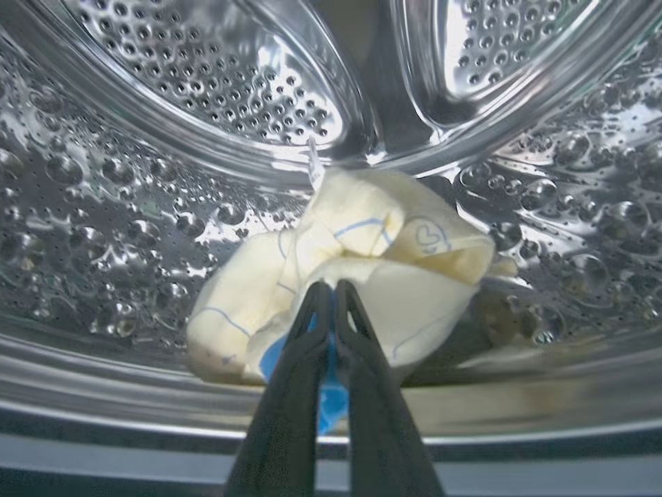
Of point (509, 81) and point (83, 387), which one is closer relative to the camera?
point (83, 387)

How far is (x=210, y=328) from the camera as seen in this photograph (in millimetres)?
174

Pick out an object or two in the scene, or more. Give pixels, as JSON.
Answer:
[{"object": "cream garment", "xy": [375, 234]}]

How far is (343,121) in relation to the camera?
30.2 cm

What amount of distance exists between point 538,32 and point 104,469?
0.361 m

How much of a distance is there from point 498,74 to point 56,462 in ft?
1.156

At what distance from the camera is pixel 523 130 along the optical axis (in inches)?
10.55

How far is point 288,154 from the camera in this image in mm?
319

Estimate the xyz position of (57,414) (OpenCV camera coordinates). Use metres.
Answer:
(-0.105, 0.064, 0.128)

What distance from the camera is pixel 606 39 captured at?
22.0cm

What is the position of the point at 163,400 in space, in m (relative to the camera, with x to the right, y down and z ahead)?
(-0.075, 0.068, 0.151)

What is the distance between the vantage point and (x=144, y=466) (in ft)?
0.439

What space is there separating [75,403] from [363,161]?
0.273 meters

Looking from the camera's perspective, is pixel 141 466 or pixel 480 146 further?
pixel 480 146

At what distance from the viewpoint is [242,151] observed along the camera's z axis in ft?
1.022

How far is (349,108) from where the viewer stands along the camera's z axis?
0.961ft

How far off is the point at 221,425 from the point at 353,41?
26.3 cm

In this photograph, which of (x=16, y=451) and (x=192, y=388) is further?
(x=192, y=388)
